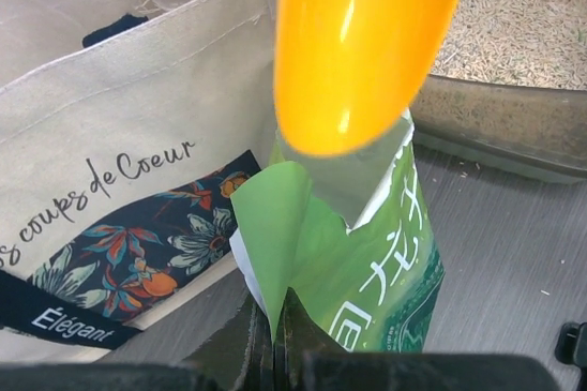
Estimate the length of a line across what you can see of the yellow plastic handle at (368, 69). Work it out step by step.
Actual size: about 5.1 cm
Endpoints: (275, 69), (429, 69)
Size in pixels = 429 - 275 = 154 px
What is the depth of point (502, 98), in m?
0.31
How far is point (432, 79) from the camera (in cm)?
33.4
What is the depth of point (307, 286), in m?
0.16
